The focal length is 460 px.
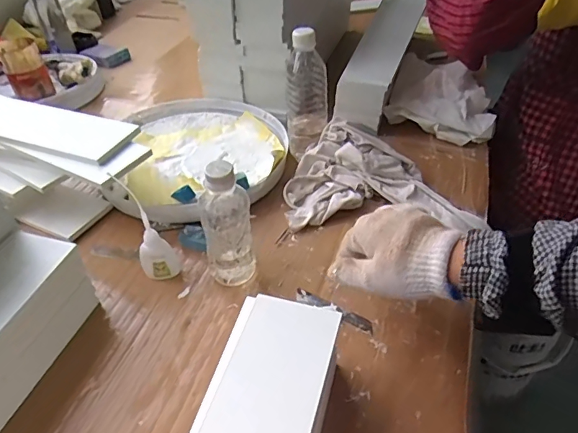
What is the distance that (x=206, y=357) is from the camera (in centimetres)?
49.6

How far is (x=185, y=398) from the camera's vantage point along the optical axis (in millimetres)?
468

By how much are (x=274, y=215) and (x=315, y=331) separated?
0.916 ft

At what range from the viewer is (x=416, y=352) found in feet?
1.626

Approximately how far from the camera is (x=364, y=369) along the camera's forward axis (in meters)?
0.481

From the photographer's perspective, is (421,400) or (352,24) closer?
(421,400)

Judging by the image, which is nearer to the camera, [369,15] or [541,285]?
[541,285]

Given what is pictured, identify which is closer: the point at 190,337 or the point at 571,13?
the point at 190,337

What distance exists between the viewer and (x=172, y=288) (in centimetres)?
57.3

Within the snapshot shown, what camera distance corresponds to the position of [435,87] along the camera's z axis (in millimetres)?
934

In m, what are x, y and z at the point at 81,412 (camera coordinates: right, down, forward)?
(-0.206, 0.194, 0.463)

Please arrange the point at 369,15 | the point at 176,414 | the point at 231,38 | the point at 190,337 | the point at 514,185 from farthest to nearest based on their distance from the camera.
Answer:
the point at 369,15 > the point at 514,185 > the point at 231,38 > the point at 190,337 > the point at 176,414

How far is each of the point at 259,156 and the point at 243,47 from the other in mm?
198

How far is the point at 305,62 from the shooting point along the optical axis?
2.262 ft

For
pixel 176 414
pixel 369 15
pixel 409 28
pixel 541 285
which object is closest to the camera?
pixel 541 285

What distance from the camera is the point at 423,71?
40.29 inches

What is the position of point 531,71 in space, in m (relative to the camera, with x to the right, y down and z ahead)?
(0.433, -0.259, 0.822)

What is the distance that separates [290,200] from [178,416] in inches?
12.83

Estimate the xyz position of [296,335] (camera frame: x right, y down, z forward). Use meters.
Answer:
(0.007, 0.104, 0.405)

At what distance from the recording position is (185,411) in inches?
18.04

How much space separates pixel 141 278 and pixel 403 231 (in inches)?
13.18

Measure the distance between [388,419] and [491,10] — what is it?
0.563 meters

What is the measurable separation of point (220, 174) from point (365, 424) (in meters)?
0.282
